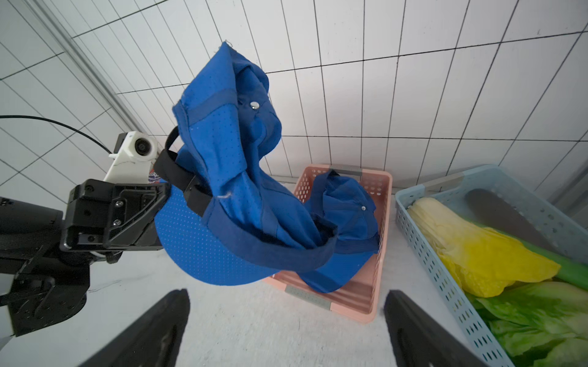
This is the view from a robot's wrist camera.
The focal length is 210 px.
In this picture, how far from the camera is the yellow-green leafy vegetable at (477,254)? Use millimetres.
approximately 311 millimetres
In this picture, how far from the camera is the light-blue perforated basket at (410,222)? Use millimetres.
approximately 390 millimetres
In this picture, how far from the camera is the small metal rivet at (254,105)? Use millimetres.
approximately 165 millimetres
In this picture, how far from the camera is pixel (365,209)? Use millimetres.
approximately 424 millimetres
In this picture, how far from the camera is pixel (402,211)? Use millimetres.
approximately 417 millimetres
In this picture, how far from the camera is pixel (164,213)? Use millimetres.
approximately 214 millimetres
